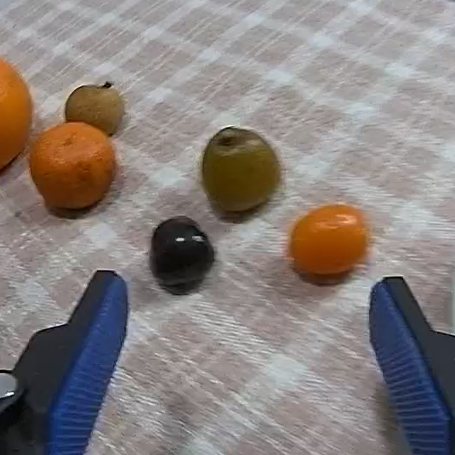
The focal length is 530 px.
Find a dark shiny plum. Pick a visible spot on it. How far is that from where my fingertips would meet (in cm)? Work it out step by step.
Where the fingertips would meet: pixel (247, 296), depth ≈ 12.9 cm
Dark shiny plum: pixel (182, 253), depth ≈ 17.9 cm
Ahead = object depth - fingertip depth = 17.9 - 12.9 = 5.0 cm
Right of the fingertips ≈ -2.2 cm
Down from the fingertips ≈ -0.1 cm
Total distance = sqrt(ahead^2 + right^2 + down^2) = sqrt(5.0^2 + (-2.2)^2 + (-0.1)^2) = 5.5 cm
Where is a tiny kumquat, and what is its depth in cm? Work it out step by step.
Location: (329, 242)
Opposite edges: (289, 240), (369, 240)
Size in pixels = 369 - 289 = 80 px
Actual size ≈ 2.7 cm
Depth = focal length * actual size / size in pixels = 530 * 2.7 / 80 = 17.9 cm
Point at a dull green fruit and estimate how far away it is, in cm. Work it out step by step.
Location: (240, 168)
Opposite edges: (219, 130), (259, 210)
Size in pixels = sqrt((259 - 219)^2 + (210 - 130)^2) = 89 px
Actual size ≈ 3.5 cm
Depth = focal length * actual size / size in pixels = 530 * 3.5 / 89 = 20.8 cm
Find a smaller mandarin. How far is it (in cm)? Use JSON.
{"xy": [71, 166], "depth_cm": 20.9}
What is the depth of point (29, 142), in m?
0.261
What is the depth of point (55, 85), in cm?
29.4
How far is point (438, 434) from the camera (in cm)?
6.9
